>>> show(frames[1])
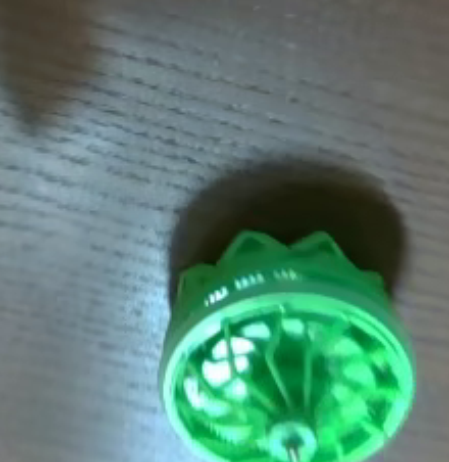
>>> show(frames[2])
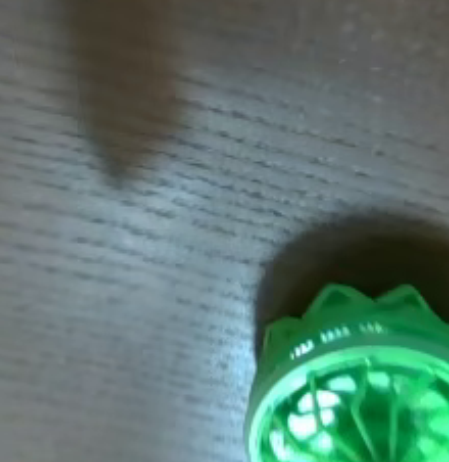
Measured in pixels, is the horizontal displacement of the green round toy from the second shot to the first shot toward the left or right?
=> left
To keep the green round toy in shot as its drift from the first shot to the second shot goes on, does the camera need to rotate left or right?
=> right
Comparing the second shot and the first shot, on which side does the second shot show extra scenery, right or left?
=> left
